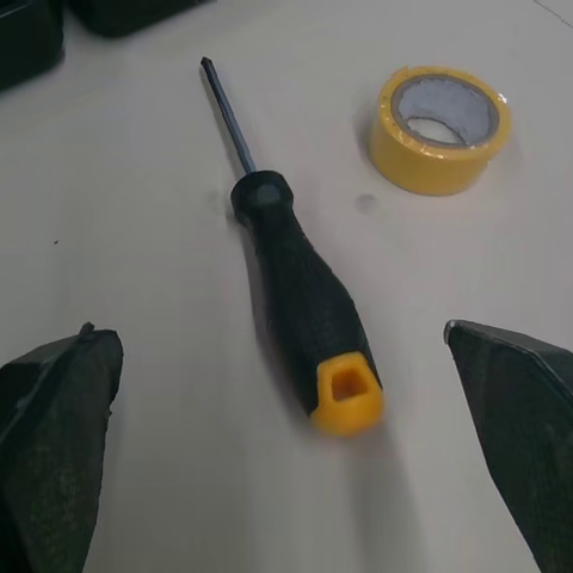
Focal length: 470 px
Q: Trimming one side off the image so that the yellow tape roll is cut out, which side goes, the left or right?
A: Right.
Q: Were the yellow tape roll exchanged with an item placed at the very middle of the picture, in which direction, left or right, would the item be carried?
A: Right.
